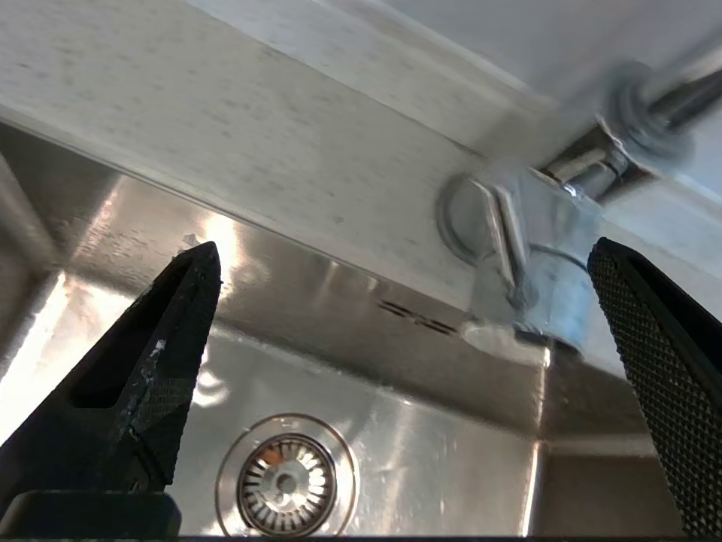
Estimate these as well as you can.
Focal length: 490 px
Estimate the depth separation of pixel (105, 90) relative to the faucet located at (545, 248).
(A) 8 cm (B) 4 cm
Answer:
(B) 4 cm
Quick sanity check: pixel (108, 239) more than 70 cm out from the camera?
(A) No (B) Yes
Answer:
(A) No
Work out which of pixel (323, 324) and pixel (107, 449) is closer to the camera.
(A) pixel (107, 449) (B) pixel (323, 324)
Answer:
(A) pixel (107, 449)
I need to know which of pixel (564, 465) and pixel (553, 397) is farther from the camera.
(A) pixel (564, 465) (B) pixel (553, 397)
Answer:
(A) pixel (564, 465)
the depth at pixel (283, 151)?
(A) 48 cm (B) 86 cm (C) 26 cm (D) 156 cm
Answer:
(C) 26 cm
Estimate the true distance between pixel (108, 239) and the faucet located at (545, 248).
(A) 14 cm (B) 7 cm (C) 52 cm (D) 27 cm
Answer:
(D) 27 cm
